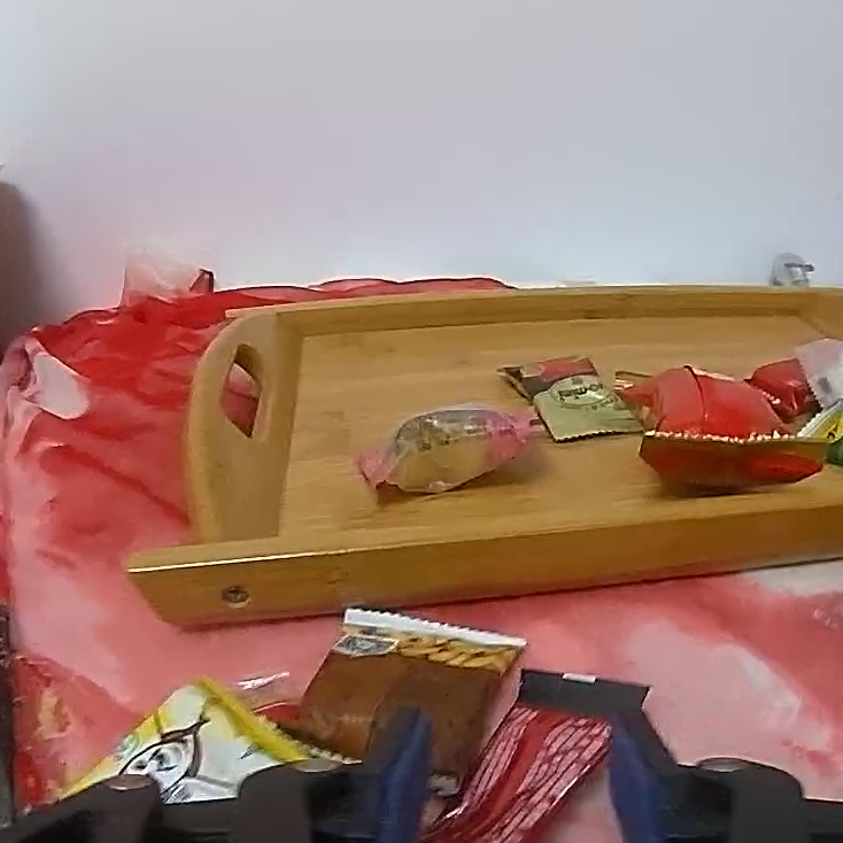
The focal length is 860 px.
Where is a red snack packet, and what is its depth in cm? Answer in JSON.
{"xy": [542, 773], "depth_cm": 19.6}
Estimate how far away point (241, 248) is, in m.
0.61
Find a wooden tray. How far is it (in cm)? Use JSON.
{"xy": [589, 578], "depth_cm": 26.3}
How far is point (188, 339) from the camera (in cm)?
47.3
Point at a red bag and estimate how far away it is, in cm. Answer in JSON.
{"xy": [720, 438], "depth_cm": 27.1}
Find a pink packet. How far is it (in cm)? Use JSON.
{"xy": [443, 450], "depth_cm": 29.1}
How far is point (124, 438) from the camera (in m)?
0.36
